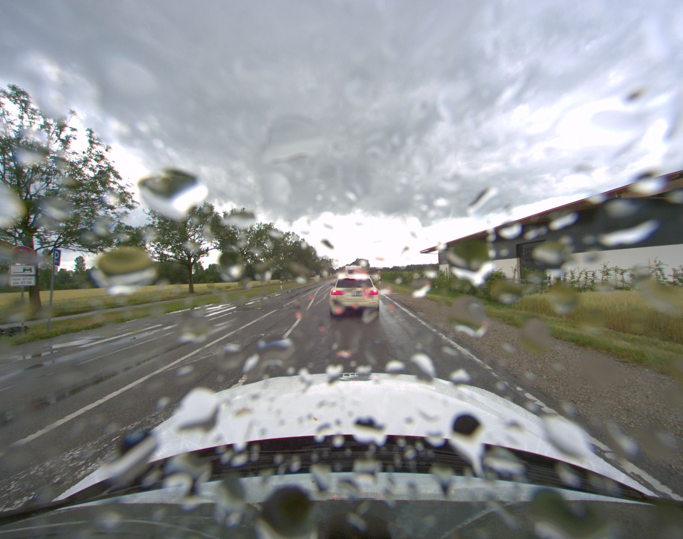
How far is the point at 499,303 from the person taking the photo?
44.8 ft

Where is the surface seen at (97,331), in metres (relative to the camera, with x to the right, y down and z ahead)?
(-8.24, 2.06, 9.22)

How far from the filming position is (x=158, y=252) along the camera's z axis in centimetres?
2969

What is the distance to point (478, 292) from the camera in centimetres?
1680

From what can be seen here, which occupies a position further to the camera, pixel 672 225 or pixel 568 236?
pixel 568 236

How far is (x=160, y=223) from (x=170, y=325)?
2184 centimetres

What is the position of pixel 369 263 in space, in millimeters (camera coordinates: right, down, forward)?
(5642, -1062, 52998)

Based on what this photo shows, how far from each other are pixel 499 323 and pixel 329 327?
539 cm

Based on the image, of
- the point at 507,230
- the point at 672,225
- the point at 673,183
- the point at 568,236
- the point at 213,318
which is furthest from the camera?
the point at 507,230

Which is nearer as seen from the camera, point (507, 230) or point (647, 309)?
point (647, 309)

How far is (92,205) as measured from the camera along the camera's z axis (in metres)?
16.6

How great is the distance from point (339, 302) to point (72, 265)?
9.95 meters

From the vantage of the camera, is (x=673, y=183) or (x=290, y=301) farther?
(x=673, y=183)

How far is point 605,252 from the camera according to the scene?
82.5 feet

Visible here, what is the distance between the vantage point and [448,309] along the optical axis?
1139 centimetres

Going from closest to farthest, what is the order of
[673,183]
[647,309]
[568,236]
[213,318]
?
[647,309] → [213,318] → [673,183] → [568,236]

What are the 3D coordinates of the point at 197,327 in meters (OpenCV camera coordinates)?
(-4.53, 1.82, 8.53)

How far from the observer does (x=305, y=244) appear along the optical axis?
2670 inches

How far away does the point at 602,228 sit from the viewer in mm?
25429

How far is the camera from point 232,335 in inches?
268

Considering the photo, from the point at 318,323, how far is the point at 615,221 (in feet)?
101

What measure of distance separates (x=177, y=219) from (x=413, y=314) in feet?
94.4

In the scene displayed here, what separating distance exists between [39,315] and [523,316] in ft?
76.3
